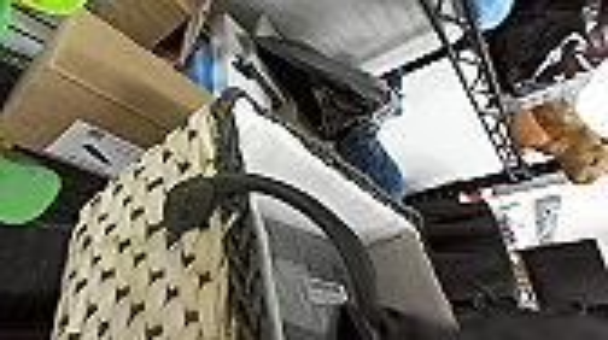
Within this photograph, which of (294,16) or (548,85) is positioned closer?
(548,85)

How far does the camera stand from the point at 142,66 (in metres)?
0.34

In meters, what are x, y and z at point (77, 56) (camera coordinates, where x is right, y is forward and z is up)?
(-0.193, 0.281, 0.107)

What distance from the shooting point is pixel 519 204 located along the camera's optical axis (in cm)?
235.6

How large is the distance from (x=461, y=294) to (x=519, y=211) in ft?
4.93

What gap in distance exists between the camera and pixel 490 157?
1511 millimetres

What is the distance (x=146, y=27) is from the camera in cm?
44.8

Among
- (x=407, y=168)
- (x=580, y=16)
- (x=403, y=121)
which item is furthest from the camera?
(x=407, y=168)

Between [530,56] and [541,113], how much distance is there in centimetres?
25.8

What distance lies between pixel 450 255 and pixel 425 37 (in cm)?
97.2

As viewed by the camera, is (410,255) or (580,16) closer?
(580,16)

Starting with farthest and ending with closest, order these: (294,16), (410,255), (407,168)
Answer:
(407,168) > (294,16) > (410,255)

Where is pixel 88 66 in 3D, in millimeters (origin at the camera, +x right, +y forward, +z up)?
(-188, 287, 100)

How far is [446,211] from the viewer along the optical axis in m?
1.51

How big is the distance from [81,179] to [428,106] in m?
1.06

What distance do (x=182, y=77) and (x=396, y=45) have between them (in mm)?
613

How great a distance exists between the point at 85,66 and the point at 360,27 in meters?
0.62

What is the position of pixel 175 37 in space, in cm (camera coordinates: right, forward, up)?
(-20.0, 52.2, 22.8)

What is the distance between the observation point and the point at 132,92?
0.32 metres

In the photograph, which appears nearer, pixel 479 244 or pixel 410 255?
pixel 410 255

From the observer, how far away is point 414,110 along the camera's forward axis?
1108 mm

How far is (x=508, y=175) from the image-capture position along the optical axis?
610 millimetres

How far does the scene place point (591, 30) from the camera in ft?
0.95
